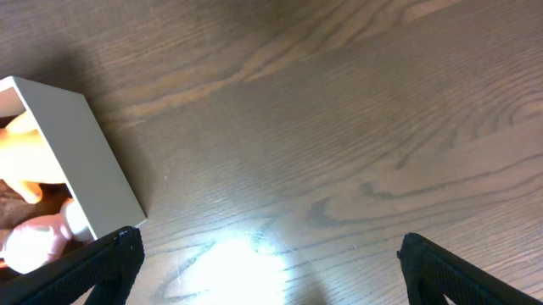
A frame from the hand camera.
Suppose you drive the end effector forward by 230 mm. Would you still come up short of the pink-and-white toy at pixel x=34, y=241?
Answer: no
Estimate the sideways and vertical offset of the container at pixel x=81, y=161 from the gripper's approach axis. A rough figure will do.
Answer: The sideways and vertical offset from the gripper's axis to the container at pixel x=81, y=161 is 20 cm to the left and 6 cm down.
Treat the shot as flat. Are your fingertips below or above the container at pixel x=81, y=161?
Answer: The fingertips appear below the container at pixel x=81, y=161 in the shot.
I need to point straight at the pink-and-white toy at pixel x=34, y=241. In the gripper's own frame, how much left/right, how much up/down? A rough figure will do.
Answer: It's 24 cm to the left and 13 cm down in the gripper's frame.
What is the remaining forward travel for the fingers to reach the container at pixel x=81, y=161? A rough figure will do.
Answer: About 19 cm, forward only.
